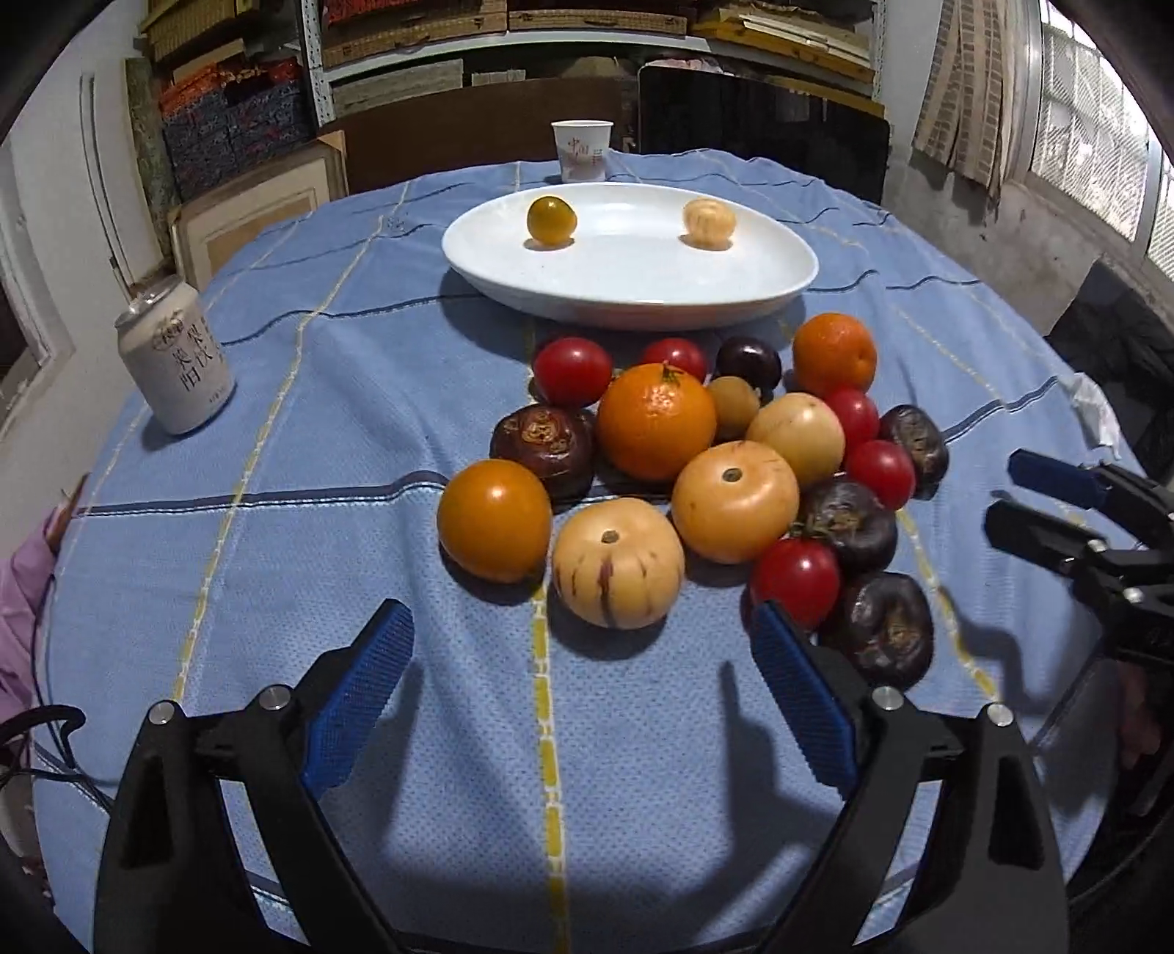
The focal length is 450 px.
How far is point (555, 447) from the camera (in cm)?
16.4
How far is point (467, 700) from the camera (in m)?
0.12
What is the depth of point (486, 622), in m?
0.14
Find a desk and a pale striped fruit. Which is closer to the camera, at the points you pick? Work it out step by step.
Desk: at (309, 588), depth ≈ 14.7 cm
Pale striped fruit: at (618, 563), depth ≈ 11.9 cm
Compare the depths: 11.9 < 14.7
Answer: pale striped fruit
